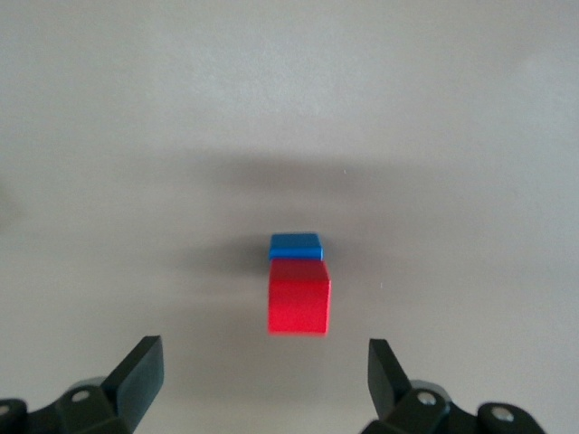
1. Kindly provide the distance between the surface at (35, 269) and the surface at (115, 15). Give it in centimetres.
approximately 27.2cm
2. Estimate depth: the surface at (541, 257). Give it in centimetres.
approximately 38.2cm
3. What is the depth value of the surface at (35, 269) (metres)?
approximately 0.373m
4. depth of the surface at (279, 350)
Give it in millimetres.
approximately 405mm
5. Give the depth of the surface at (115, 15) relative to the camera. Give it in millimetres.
approximately 310mm
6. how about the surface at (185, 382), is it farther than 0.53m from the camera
no
